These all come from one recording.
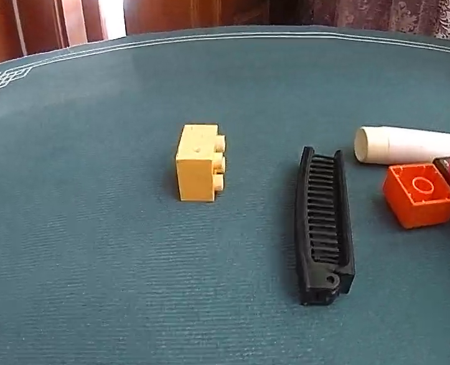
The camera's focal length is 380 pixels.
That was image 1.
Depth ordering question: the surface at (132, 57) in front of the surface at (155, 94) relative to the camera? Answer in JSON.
{"result": false}
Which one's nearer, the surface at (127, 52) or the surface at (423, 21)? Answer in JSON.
{"result": "surface at (127, 52)"}
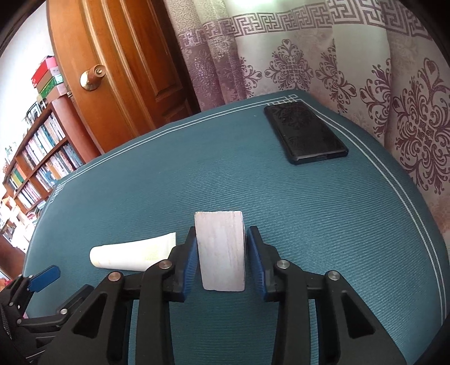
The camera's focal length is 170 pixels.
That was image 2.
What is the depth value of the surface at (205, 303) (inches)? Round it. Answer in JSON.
{"result_in": 4}
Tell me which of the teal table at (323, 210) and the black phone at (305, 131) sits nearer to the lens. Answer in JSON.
{"result": "teal table"}
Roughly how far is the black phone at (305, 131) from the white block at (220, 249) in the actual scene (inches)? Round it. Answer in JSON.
{"result_in": 7}
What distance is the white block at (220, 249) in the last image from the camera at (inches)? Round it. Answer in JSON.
{"result_in": 4}
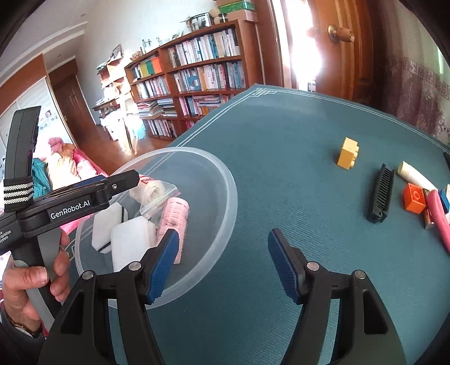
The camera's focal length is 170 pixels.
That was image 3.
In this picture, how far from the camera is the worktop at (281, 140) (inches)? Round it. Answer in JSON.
{"result_in": 10}
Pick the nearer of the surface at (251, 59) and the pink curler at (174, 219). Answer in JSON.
{"result": "pink curler at (174, 219)"}
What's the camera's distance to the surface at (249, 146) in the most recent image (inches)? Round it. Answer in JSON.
{"result_in": 11}
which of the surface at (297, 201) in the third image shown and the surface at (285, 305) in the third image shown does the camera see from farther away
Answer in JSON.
{"result": "surface at (297, 201) in the third image shown"}
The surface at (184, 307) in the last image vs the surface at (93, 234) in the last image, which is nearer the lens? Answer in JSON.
{"result": "surface at (184, 307) in the last image"}
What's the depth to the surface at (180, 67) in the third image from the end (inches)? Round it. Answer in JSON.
{"result_in": 14}
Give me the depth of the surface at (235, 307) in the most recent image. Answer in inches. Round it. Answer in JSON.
{"result_in": 5}
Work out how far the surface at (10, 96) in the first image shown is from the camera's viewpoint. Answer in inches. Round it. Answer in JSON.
{"result_in": 15}
